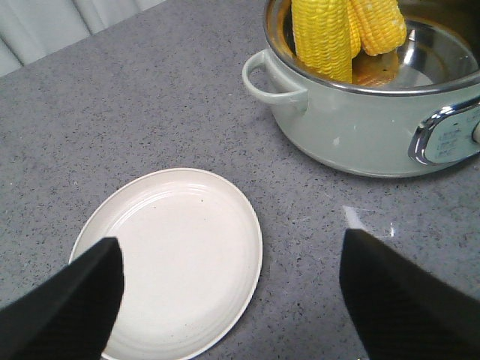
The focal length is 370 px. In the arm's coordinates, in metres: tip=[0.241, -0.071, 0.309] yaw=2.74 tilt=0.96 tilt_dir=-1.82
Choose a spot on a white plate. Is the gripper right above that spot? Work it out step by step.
White plate: at (185, 228)
Where the gripper would land: (283, 350)
Error right in the picture ≈ -0.093 m
Error up in the picture ≈ 0.118 m
Picture right, in the arm's axes = (cos(yaw), sin(yaw)) = (cos(2.74), sin(2.74)) = (-0.920, 0.391)
Picture up, in the arm's axes = (-sin(yaw), cos(yaw)) = (-0.391, -0.920)
Move = error right × picture right + error up × picture up = -0.093 × (-0.920, 0.391) + 0.118 × (-0.391, -0.920) = (0.039, -0.145) m
Goal = tip + move = (0.241, -0.071) + (0.039, -0.145) = (0.280, -0.216) m
Length of the move = √(0.039² + (-0.145)²) = 0.150 m
Lined up (within 0.02 m)? 0.150 ≥ 0.02, so no
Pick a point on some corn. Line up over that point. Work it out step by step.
Corn: at (320, 20)
Where the gripper would land: (283, 350)
Error right in the picture ≈ 0.057 m
Error up in the picture ≈ 0.216 m
Picture right, in the arm's axes = (cos(yaw), sin(yaw)) = (cos(2.74), sin(2.74)) = (-0.920, 0.391)
Picture up, in the arm's axes = (-sin(yaw), cos(yaw)) = (-0.391, -0.920)
Move = error right × picture right + error up × picture up = 0.057 × (-0.920, 0.391) + 0.216 × (-0.391, -0.920) = (-0.137, -0.176) m
Goal = tip + move = (0.241, -0.071) + (-0.137, -0.176) = (0.104, -0.247) m
Length of the move = √((-0.137)² + (-0.176)²) = 0.223 m
Lined up already (within 0.02 m)? 0.223 ≥ 0.02, so no
